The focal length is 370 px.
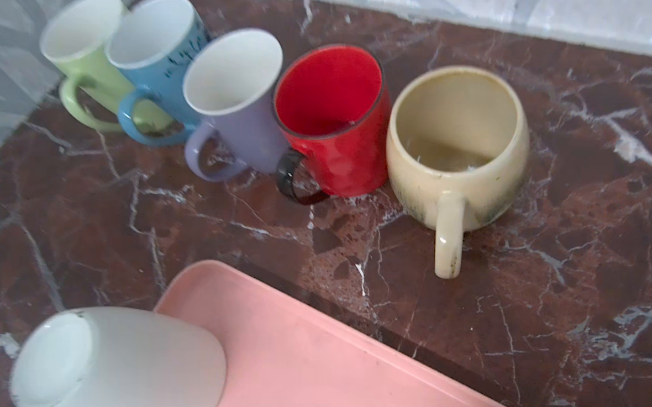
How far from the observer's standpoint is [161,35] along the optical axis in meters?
0.40

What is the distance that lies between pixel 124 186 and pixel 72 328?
0.23 metres

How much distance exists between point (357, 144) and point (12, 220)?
0.41m

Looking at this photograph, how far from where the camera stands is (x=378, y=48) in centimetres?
42.5

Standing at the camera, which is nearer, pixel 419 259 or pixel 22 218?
pixel 419 259

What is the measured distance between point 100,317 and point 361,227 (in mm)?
190

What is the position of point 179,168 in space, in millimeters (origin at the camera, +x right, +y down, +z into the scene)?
(-150, -31, 433)

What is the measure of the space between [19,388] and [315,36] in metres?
0.40

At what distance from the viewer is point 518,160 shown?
22.2 cm

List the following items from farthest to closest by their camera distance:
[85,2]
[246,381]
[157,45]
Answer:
[85,2] > [157,45] > [246,381]

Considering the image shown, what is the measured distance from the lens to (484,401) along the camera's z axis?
220 millimetres

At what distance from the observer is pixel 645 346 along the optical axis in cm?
21.1

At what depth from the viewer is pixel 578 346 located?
225mm

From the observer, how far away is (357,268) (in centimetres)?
31.0

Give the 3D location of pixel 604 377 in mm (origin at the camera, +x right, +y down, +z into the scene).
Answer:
(184, 107, 211)

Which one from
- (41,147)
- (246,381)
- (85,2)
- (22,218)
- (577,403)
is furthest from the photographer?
(41,147)

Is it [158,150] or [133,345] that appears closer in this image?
[133,345]

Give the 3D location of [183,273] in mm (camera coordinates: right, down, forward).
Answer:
(-120, 59, 347)

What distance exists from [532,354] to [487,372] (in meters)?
0.03

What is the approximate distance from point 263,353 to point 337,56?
232 millimetres

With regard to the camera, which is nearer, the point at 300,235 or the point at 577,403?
the point at 577,403

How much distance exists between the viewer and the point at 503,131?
25.2 cm

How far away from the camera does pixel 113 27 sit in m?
0.39
